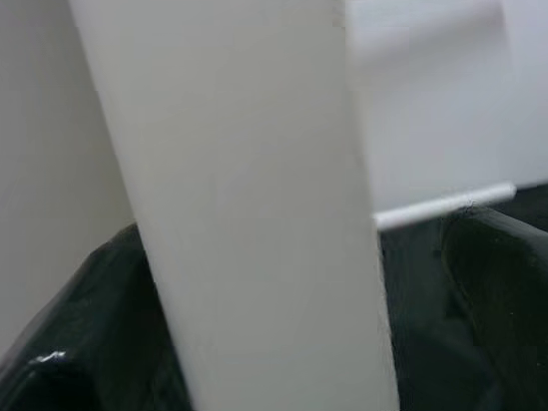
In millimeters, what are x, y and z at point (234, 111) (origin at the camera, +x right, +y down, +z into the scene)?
(-6, -14, 61)

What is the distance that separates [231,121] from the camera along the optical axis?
0.061 meters

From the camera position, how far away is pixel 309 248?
2.56 inches

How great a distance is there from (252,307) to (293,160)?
24mm

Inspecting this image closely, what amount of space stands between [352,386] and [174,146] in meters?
0.050

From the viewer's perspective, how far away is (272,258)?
0.065 meters

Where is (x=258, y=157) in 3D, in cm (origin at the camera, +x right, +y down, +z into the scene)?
(-0.2, -0.7, 6.2)

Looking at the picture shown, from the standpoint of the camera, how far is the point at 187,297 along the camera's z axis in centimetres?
6.6

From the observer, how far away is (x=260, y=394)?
6.9cm

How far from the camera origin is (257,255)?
0.212 ft

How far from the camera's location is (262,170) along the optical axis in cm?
6.2

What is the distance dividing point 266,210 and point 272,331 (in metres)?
0.020

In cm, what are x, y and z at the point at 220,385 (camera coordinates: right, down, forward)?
(-0.9, 3.0, 6.8)

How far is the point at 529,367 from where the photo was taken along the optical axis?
6.8 centimetres

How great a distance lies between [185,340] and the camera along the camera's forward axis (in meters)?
0.068

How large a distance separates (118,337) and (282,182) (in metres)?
0.034

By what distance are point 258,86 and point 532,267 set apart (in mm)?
54
